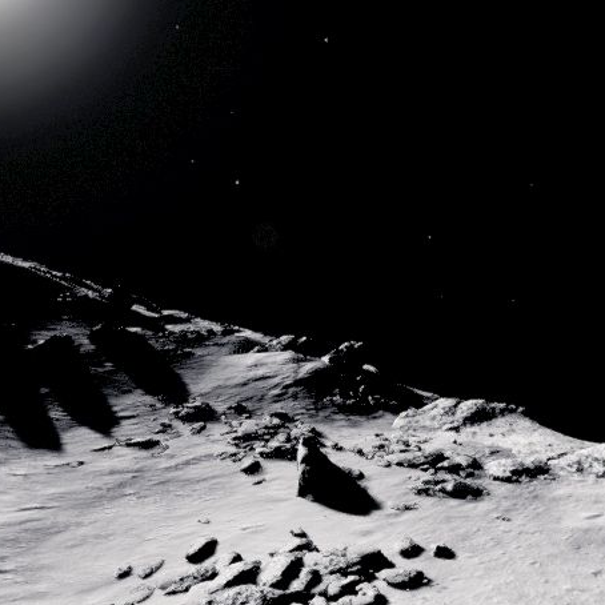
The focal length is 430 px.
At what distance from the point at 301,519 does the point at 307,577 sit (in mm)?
4922

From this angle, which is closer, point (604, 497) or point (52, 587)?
point (52, 587)

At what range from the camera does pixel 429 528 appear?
13839 millimetres

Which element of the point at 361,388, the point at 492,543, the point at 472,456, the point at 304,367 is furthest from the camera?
the point at 304,367

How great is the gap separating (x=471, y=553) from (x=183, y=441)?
19185 millimetres

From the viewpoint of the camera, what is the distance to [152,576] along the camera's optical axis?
1317cm

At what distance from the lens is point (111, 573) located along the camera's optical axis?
45.0 ft

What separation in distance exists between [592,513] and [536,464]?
573 centimetres

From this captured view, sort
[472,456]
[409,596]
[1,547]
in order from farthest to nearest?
1. [472,456]
2. [1,547]
3. [409,596]

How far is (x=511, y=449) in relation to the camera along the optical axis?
2231 centimetres

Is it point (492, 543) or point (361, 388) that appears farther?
point (361, 388)

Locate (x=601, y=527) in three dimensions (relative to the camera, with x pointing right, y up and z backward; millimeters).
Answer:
(10035, -7646, -12923)

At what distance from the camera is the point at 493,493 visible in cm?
1661

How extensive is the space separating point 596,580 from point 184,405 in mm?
27277

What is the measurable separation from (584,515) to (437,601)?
8.30 m

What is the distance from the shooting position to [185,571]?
1280 cm

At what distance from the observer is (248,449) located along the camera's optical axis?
980 inches

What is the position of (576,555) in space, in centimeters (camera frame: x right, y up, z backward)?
(793, -742, -1120)

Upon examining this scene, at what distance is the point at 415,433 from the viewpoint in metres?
27.7

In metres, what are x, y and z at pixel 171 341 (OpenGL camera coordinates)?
(-13.85, -4.73, -47.61)

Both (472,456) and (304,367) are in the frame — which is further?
(304,367)

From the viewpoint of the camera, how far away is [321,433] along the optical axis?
90.5 feet

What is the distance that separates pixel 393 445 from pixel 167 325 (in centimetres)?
3888
